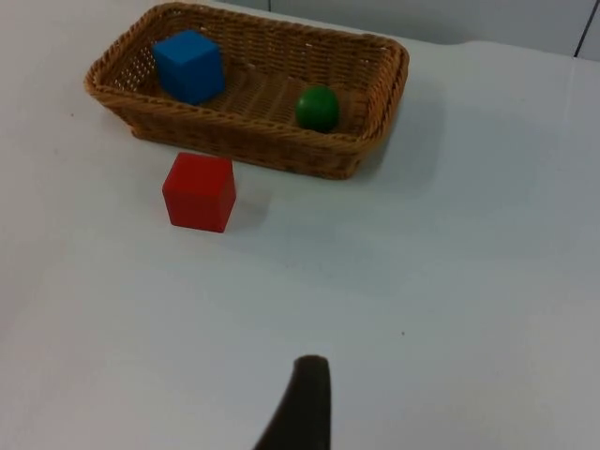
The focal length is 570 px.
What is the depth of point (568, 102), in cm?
65.2
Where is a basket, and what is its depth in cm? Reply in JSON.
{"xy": [274, 58], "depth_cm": 64.8}
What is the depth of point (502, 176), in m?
0.57
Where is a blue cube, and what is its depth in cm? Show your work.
Pixel: (188, 58)
Edge pixels: (159, 75), (221, 60)
Span in pixels = √((221 − 159)² + (75 − 60)²) = 64 px
Physical span ≈ 6.7 cm
Depth = focal length × physical span / span in pixels = 570 × 6.7 / 64 = 59.7 cm
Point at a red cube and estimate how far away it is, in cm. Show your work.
Pixel: (199, 187)
Edge pixels: (193, 228), (204, 156)
Span in pixels = √((204 − 193)² + (228 − 156)²) = 73 px
Physical span ≈ 6.6 cm
Depth = focal length × physical span / span in pixels = 570 × 6.6 / 73 = 51.5 cm
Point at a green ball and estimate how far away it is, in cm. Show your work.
Pixel: (317, 107)
Edge pixels: (295, 109), (338, 109)
Span in pixels = 338 − 295 = 43 px
Physical span ≈ 4.2 cm
Depth = focal length × physical span / span in pixels = 570 × 4.2 / 43 = 55.7 cm
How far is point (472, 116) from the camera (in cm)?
63.2
